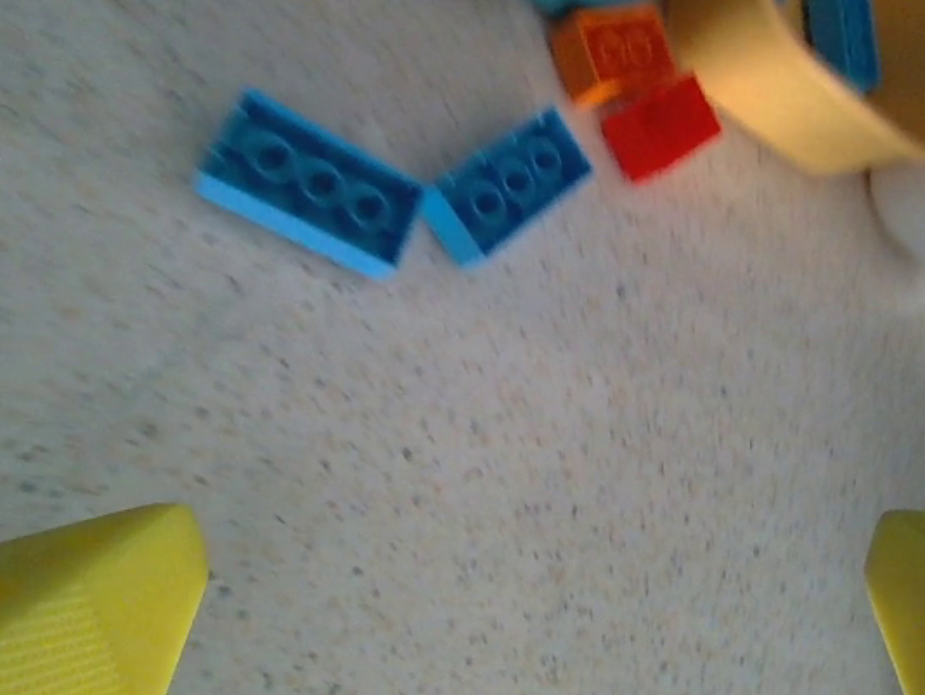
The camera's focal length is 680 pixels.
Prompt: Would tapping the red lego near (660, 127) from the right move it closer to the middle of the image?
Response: Yes

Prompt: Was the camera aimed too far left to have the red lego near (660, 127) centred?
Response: Yes

